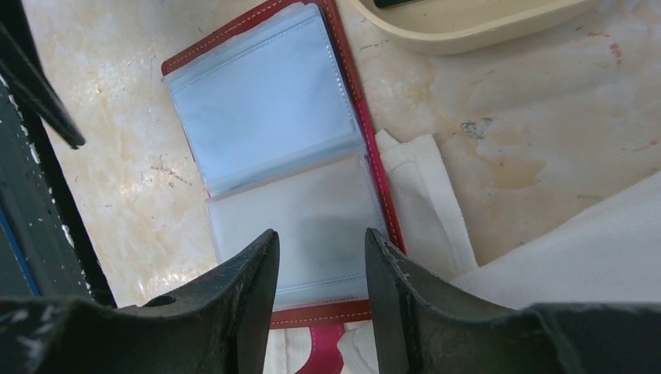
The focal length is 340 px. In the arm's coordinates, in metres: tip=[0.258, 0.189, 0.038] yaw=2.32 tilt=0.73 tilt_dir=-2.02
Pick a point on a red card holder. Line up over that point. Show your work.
Red card holder: pixel (341, 312)
Spot straight below the gripper: (331, 226)
Gap right in the picture ≈ 0.006 m
Gap up in the picture ≈ -0.042 m
Picture right, in the arm's axes = (cos(yaw), sin(yaw)) = (cos(2.32), sin(2.32)) = (-0.681, 0.732)
Picture up, in the arm's axes = (-sin(yaw), cos(yaw)) = (-0.732, -0.681)
Move = gap right × picture right + gap up × picture up = 0.006 × (-0.681, 0.732) + (-0.042) × (-0.732, -0.681) = (0.027, 0.033) m
Goal = tip + move = (0.258, 0.189) + (0.027, 0.033) = (0.285, 0.222) m
Length of the move = √(0.027² + 0.033²) = 0.043 m
Lined up already (within 0.02 m)? 0.043 ≥ 0.02, so no
